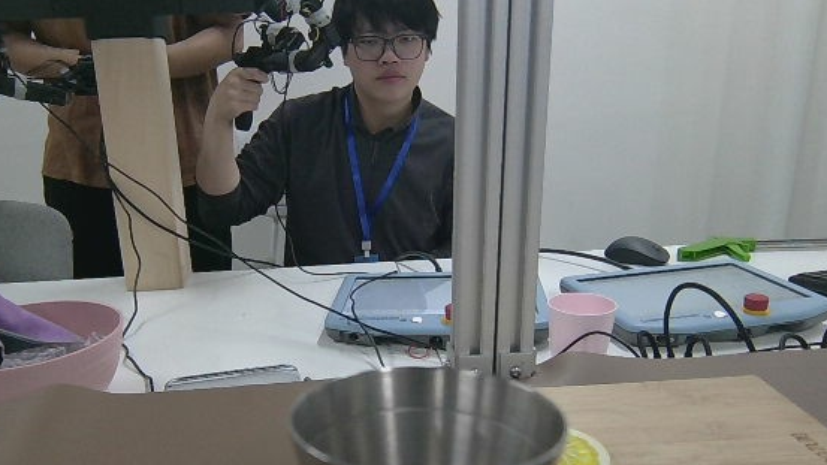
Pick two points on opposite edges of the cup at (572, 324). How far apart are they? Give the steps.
True span ~ 6.7 cm
Edges: (549, 324), (612, 324)
Apparent span = 612 - 549 = 63 px
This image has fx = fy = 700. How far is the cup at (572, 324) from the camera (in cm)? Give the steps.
Distance = focal length * true span / apparent span = 700 * 6.7 / 63 = 74.4 cm
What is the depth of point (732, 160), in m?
2.44
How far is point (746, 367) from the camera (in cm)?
57.5
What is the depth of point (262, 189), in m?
1.38
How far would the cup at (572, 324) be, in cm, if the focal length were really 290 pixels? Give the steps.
Distance = focal length * true span / apparent span = 290 * 6.7 / 63 = 30.8 cm
